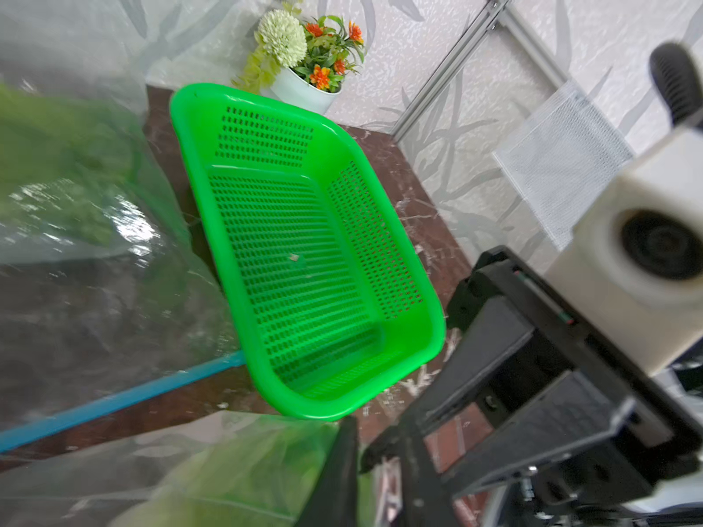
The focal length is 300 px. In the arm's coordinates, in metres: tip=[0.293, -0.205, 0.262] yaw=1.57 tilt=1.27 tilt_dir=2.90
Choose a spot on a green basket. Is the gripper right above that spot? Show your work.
Green basket: at (289, 255)
Where the gripper would land: (202, 496)
Error right in the picture ≈ 0.018 m
Error up in the picture ≈ 0.255 m
Picture right, in the arm's axes = (cos(yaw), sin(yaw)) = (cos(1.57), sin(1.57)) = (0.001, 1.000)
Picture up, in the arm's axes = (-sin(yaw), cos(yaw)) = (-1.000, 0.001)
Move = error right × picture right + error up × picture up = 0.018 × (0.001, 1.000) + 0.255 × (-1.000, 0.001) = (-0.255, 0.018) m
New position = tip + move = (0.293, -0.205) + (-0.255, 0.018) = (0.038, -0.187) m
Length of the move = √((-0.255)² + 0.018²) = 0.256 m
Lined up (within 0.02 m)? 0.256 ≥ 0.02, so no
